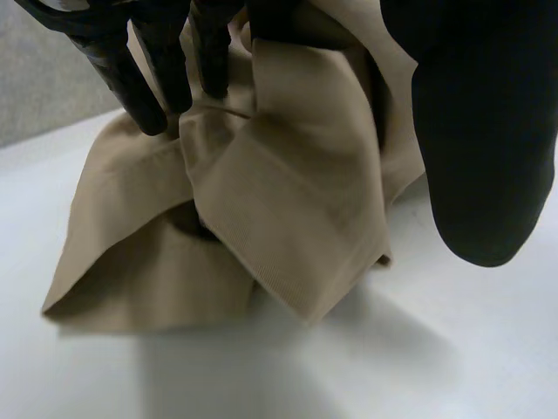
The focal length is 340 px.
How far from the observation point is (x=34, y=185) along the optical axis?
456 mm

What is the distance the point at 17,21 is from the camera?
0.484 meters

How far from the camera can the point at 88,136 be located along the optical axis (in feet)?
1.752

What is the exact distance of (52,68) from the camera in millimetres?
525

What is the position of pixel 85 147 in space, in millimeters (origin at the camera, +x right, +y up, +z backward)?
(-295, 99, -515)

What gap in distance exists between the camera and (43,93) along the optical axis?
53.0 cm

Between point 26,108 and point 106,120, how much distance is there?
113mm

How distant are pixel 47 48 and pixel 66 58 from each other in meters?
0.026

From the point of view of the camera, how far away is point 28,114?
53.0 cm

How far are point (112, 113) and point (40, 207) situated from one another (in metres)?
0.232

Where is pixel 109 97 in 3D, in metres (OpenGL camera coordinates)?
(-0.291, 0.197, -0.581)

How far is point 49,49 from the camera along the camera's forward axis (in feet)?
1.684

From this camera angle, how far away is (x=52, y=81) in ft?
1.741

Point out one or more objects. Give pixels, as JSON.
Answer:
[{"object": "folded cloth", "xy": [279, 201]}]

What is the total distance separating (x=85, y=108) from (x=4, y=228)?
10.06 inches
